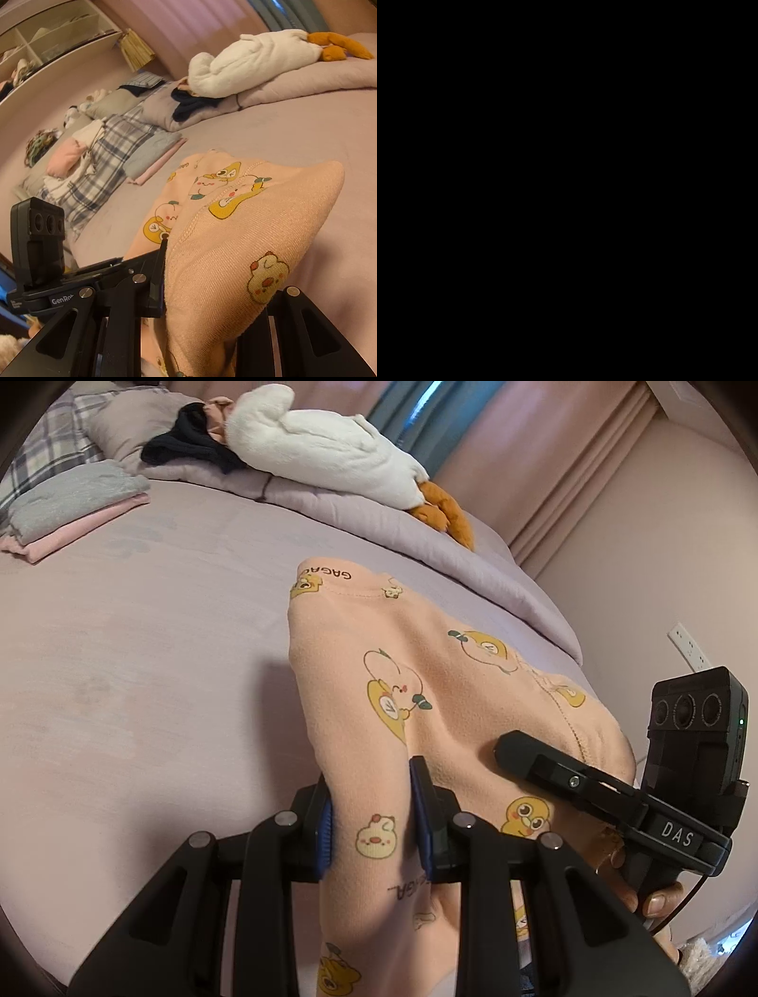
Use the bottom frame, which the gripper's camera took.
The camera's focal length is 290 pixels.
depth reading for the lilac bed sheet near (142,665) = 0.160 m
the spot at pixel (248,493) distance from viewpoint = 0.412 m
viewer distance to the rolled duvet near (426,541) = 0.530 m
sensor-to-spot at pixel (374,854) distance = 0.077 m
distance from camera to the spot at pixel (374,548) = 0.504 m
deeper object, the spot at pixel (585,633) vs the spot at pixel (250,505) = the spot at pixel (585,633)
